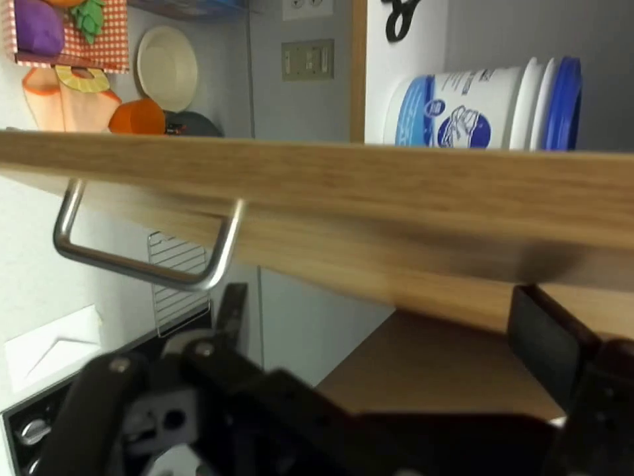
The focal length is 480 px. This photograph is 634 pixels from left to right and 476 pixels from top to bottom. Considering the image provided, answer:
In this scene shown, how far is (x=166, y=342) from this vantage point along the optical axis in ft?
3.375

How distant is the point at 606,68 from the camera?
27.34 inches

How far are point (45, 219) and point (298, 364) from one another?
0.669 meters

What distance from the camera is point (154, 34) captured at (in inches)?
33.91

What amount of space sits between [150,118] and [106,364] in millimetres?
791

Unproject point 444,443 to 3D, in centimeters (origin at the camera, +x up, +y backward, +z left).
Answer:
(-3.7, -9.0, -2.3)

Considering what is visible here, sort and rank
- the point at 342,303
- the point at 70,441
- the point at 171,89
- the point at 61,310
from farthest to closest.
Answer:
the point at 342,303
the point at 171,89
the point at 61,310
the point at 70,441

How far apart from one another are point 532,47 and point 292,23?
16.68 inches

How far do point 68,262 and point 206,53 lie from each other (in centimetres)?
49.7

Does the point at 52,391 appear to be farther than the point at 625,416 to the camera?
Yes

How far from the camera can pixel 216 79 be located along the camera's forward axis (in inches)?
39.89

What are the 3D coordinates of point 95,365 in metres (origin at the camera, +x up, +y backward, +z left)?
(-0.028, -0.104, 0.049)

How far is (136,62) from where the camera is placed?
85.0 cm

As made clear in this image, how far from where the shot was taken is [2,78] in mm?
673

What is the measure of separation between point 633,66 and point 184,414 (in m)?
0.775

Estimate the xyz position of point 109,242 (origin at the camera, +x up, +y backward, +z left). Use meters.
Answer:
(-0.008, -0.868, 0.383)

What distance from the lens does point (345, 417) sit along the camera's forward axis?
8.7cm

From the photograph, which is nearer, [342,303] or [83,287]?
[83,287]

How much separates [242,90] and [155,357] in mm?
596

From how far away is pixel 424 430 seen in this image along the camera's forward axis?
0.093 meters

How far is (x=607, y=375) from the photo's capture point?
0.333 ft

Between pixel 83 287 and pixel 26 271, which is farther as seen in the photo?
pixel 83 287

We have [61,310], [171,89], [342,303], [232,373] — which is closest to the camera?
[232,373]
